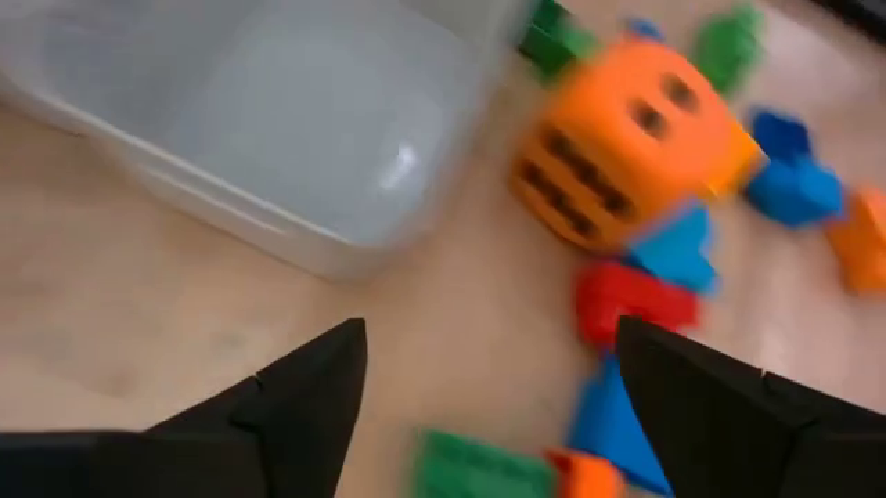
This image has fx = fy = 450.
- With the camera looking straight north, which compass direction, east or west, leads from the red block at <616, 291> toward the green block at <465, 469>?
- West
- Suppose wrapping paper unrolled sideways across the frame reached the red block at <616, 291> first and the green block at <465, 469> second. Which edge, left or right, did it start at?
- Right
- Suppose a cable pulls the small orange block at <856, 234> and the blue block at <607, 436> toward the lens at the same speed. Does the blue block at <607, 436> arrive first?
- Yes
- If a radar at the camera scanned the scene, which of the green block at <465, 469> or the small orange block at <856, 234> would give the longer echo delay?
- The small orange block
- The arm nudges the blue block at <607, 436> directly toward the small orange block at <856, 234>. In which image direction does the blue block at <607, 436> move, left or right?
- Right
